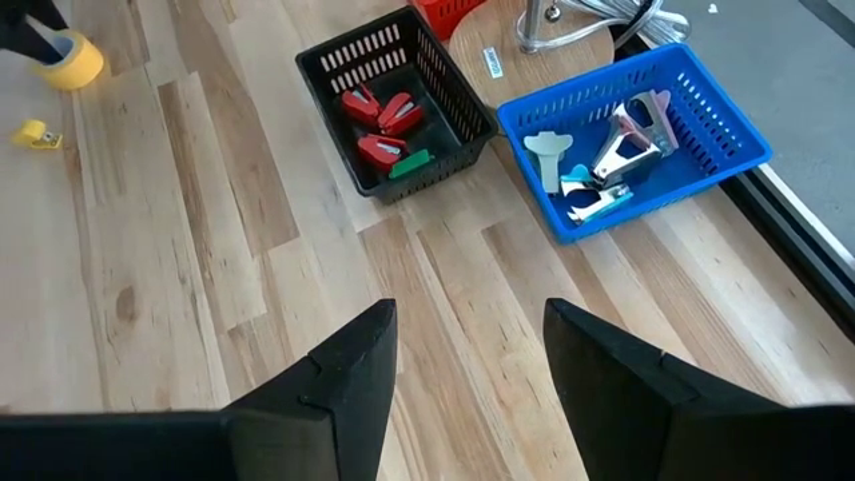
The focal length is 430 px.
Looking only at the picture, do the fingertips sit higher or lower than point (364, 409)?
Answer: Higher.
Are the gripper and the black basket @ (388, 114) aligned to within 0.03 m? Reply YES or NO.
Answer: NO.
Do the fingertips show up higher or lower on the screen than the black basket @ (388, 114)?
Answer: Lower.
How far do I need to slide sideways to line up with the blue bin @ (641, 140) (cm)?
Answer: Right: 15.0 cm.
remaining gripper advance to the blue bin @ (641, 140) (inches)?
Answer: Approx. 9.7 in.
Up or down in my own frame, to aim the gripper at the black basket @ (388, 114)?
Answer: Up.
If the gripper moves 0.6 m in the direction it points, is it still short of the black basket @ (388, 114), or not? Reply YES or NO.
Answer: NO.
